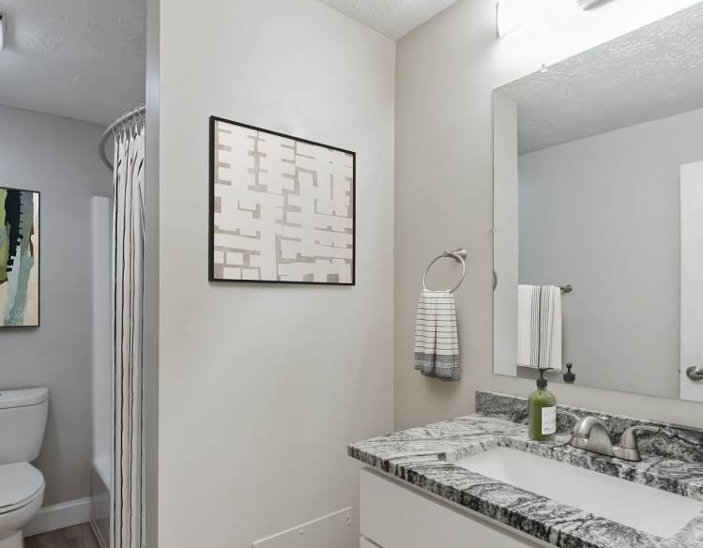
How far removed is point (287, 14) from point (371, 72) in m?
0.41

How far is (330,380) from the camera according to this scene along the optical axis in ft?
5.64

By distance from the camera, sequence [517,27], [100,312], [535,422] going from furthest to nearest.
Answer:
1. [100,312]
2. [517,27]
3. [535,422]

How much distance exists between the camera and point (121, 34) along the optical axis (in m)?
1.88

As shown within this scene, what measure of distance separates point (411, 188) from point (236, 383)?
103 centimetres

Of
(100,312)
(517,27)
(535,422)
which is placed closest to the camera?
(535,422)

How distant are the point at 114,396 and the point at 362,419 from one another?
1.00 meters

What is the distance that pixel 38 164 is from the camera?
256cm

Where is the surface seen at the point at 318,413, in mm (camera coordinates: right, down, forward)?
(-125, 520, 1678)

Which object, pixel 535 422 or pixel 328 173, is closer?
pixel 535 422

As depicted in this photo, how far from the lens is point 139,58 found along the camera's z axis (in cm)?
207

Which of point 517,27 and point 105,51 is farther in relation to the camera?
point 105,51

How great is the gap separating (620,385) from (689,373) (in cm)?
16

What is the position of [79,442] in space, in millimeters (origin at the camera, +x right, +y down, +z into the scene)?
(-1651, 1022, 2625)

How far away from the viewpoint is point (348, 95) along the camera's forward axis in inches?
71.9

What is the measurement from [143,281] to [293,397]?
2.18 ft

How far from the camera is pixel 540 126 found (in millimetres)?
1523

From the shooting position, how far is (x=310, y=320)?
1667 mm

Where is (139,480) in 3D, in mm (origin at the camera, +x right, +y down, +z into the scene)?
(-739, 721, 1513)

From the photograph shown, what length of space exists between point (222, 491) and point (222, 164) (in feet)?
3.41

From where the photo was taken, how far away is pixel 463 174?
5.59 feet

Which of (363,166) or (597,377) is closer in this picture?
(597,377)

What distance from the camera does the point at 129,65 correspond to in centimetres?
212
